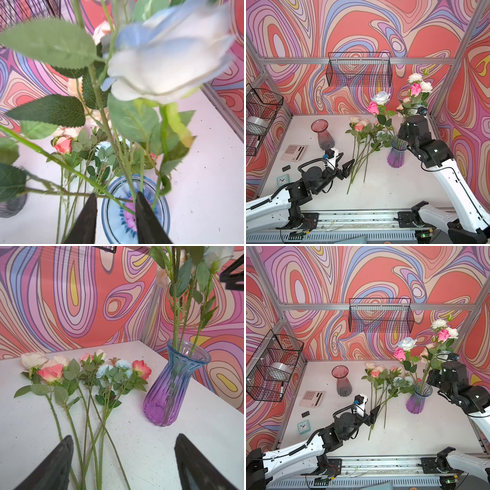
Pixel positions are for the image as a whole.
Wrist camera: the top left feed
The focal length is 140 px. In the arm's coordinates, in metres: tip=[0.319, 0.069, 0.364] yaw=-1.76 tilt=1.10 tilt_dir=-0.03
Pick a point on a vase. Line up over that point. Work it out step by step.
Vase: pixel (163, 211)
Where the gripper would land: (150, 216)
Gap right in the picture ~ 0.034 m
Gap up in the picture ~ 0.000 m
Picture right, in the arm's axes = (cos(yaw), sin(yaw)) = (cos(-1.76), sin(-1.76)) = (-0.188, -0.982)
Picture up, in the arm's axes = (-sin(yaw), cos(yaw)) = (0.982, -0.188)
Move = gap right * picture right + gap up * picture up = 0.034 * (-0.188, -0.982) + 0.000 * (0.982, -0.188) = (-0.006, -0.033) m
Goal = tip + move = (0.319, 0.069) + (-0.006, -0.033) = (0.313, 0.036) m
Length of the move = sqrt((-0.006)**2 + (-0.033)**2) = 0.034 m
Lined up before moving (within 0.02 m)? 0.034 >= 0.02, so no
